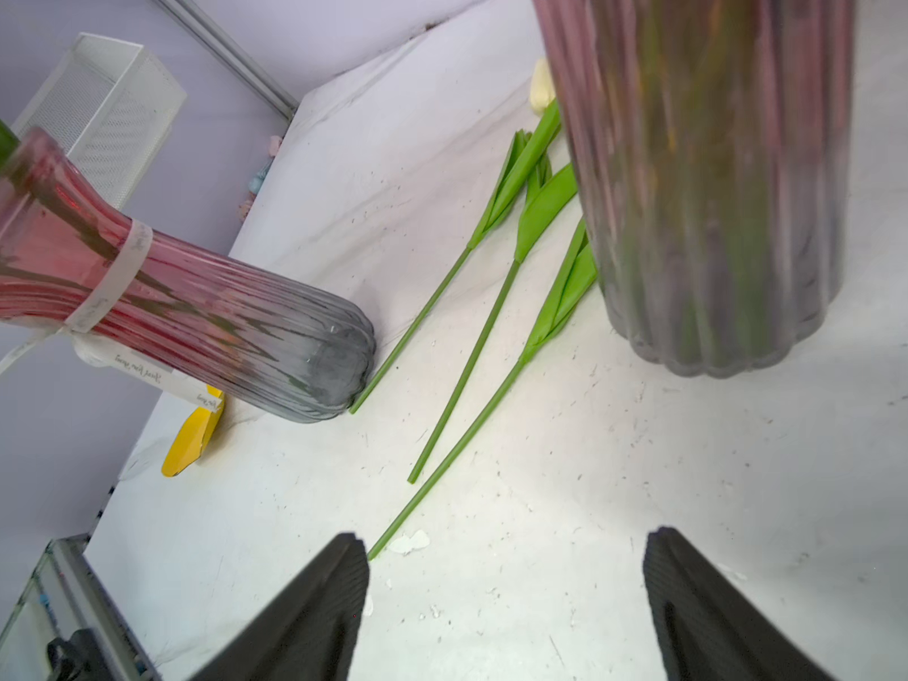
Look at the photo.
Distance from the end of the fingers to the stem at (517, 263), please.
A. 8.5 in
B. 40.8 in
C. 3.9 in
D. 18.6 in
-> A
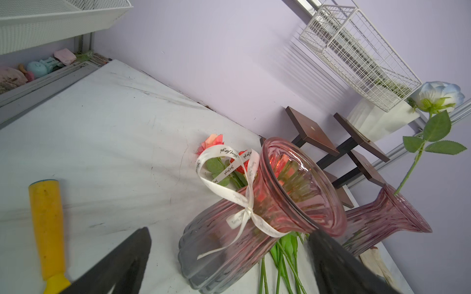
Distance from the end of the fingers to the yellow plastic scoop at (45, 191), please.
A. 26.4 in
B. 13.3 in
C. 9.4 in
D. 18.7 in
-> C
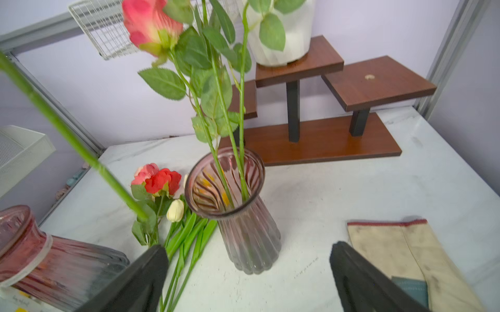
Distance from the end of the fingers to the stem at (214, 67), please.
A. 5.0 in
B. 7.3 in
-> B
